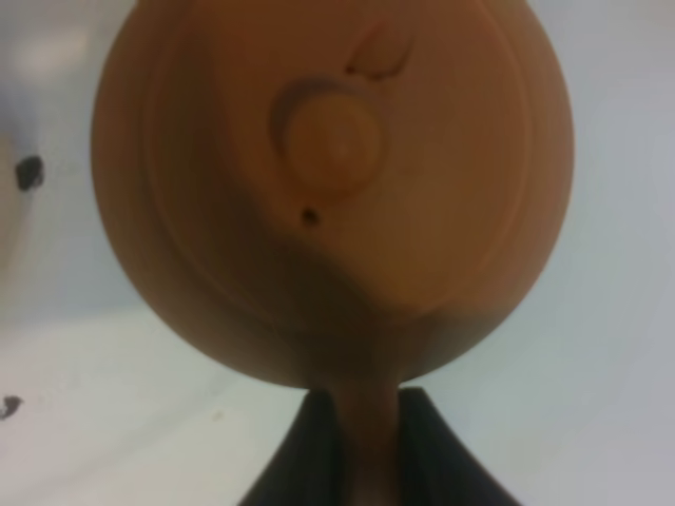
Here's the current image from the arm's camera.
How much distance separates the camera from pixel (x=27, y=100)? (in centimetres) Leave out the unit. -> 15.1
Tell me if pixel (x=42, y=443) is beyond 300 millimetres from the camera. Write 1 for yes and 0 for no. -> 0
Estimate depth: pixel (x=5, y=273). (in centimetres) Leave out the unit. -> 17.0
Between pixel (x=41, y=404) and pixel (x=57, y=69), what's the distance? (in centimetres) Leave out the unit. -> 10.7
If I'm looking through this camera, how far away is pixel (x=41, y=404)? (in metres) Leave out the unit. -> 0.203
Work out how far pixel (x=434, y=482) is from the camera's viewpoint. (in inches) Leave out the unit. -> 3.3
